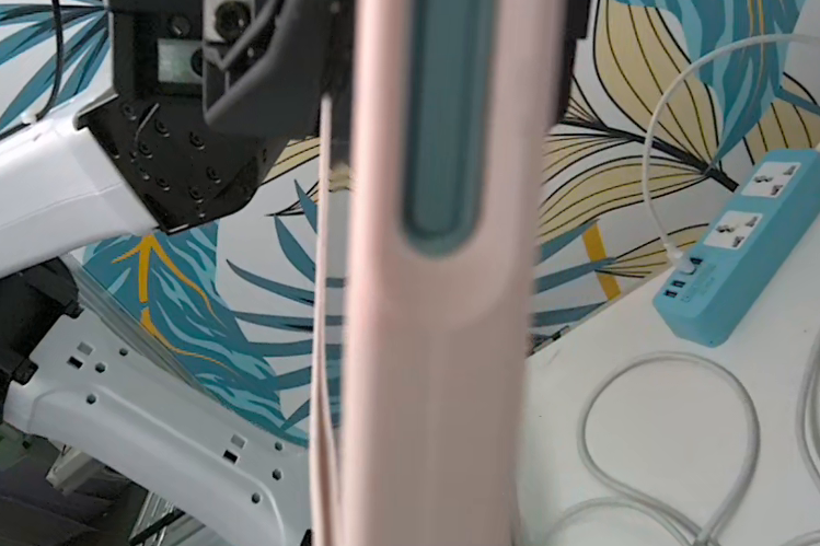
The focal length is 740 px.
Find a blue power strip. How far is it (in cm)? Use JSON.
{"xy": [713, 286], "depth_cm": 53.2}
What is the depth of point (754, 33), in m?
0.613
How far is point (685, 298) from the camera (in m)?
0.541
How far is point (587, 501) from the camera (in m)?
0.518
